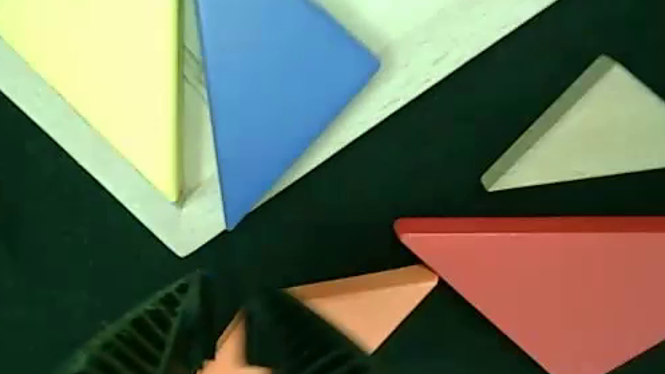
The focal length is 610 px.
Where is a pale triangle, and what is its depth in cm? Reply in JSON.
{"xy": [604, 129], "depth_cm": 12.9}
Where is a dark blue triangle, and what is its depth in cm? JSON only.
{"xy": [261, 62], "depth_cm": 12.5}
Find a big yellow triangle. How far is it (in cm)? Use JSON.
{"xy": [74, 7], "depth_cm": 12.3}
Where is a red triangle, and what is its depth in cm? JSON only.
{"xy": [563, 283], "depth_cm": 14.7}
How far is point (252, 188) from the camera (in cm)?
13.8
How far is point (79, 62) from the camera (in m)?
0.129
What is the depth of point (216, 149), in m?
0.135
